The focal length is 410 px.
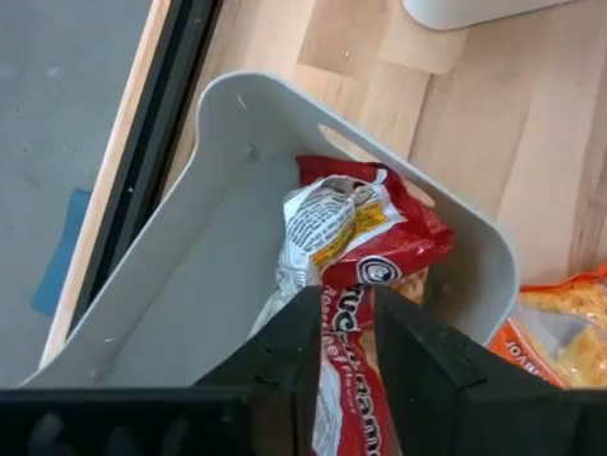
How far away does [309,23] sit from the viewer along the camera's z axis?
0.754ft

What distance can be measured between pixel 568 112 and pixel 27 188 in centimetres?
131.8

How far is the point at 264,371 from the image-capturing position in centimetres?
6.2

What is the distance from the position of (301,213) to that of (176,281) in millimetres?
113

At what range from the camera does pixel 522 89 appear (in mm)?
216

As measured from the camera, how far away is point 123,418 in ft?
0.12

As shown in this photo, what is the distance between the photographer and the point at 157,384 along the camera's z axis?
0.23 metres

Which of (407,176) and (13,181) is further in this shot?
(13,181)

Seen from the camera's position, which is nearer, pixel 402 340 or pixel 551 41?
pixel 402 340

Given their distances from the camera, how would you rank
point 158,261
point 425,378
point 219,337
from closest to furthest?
point 425,378
point 158,261
point 219,337

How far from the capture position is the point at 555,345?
0.19 m

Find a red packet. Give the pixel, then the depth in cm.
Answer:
(364,253), 13.7 cm

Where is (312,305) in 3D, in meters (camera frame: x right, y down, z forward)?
(0.002, 0.017, 0.091)

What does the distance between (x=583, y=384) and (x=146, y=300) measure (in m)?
0.22

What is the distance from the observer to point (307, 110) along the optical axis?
0.15 m

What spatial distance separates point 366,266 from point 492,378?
7.9 cm

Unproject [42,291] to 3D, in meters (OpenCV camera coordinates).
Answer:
(-0.728, 0.178, 1.144)

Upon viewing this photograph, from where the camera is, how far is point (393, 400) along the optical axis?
0.08 m
